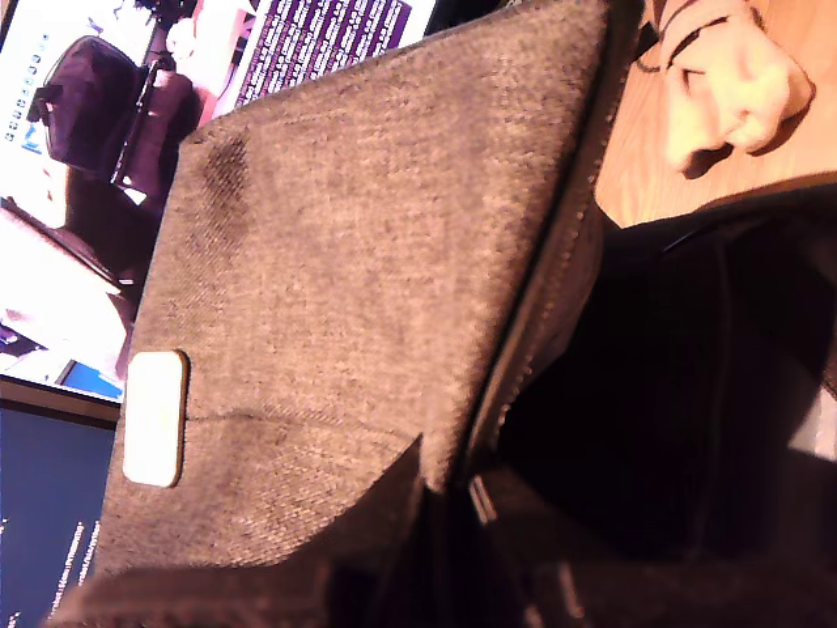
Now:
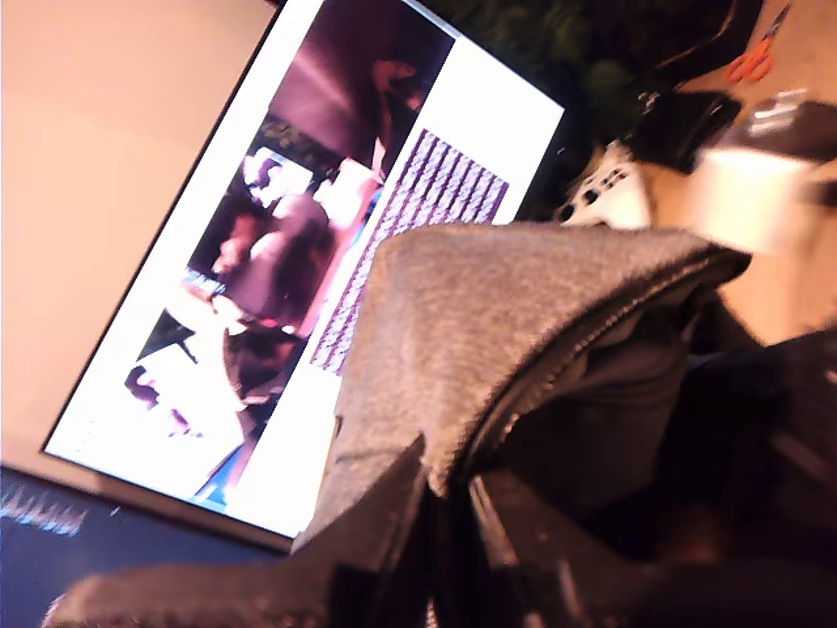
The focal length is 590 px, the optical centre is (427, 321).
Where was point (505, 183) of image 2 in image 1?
[406, 6]
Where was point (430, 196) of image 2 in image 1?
[315, 27]
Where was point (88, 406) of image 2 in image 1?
out of view
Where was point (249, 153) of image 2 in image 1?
out of view
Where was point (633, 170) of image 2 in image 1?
out of view
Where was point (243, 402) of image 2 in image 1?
[122, 282]
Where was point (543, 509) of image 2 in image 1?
on the gripper
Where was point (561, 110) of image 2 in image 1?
out of view
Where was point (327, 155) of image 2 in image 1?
out of view
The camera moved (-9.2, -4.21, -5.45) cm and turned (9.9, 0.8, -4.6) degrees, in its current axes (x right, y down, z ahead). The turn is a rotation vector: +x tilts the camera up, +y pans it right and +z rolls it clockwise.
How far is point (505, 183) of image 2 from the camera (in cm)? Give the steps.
In image 1: (406, 6)
Lens distortion: small
Without the rotation = (406, 6) rotated by (-9.9, -0.8, 4.6) degrees = (419, 126)
Disparity in x = 419 − 505 = -86 px
Pixels from centre = 419 − 427 = -8 px
Depth = (focal length × move right − pixels from centre × move ahead) / disparity = (590 × (-9.2) − (-8) × (-5.45)) / (-86) = (-5428 − 43.6) / (-86) = -5471.6 / (-86) = 63.6 cm
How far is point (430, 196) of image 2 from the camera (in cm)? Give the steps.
In image 1: (315, 27)
Lens distortion: small
Without the rotation = (315, 27) rotated by (-9.9, -0.8, 4.6) degrees = (333, 137)
Disparity in x = 333 − 430 = -97 px
Pixels from centre = 333 − 427 = -94 px
Depth = (focal length × move right − pixels from centre × move ahead) / disparity = (590 × (-9.2) − (-94) × (-5.45)) / (-97) = (-5428 − 512.3) / (-97) = -5940.3 / (-97) = 61.2 cm
